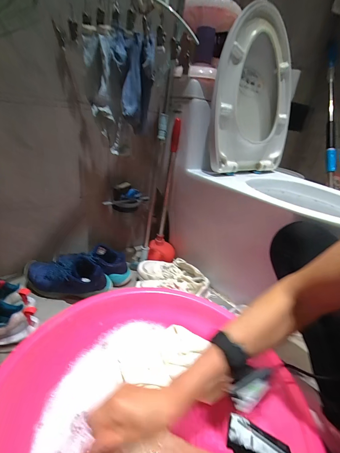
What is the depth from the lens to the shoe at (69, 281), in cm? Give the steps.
Opposite edges: (26, 283), (108, 276)
Real size across the line of sight ≈ 26.8 cm
Size in the image = √((108 − 26)² + (283 − 276)²) = 82 px
Focal length ≈ 230 px
Depth = focal length × real size / size in the image = 230 × 26.8 / 82 = 75.2 cm
